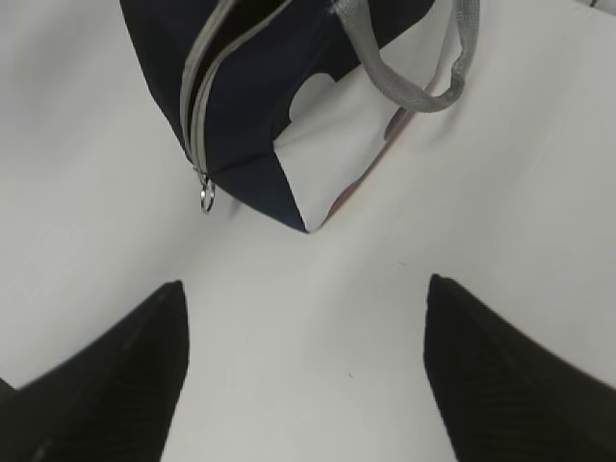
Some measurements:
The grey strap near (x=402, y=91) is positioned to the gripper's right.
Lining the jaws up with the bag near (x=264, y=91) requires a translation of 20 mm to the left and 25 mm up.
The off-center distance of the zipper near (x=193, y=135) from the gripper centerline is 66 mm to the left.
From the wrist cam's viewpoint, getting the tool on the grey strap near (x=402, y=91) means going up.
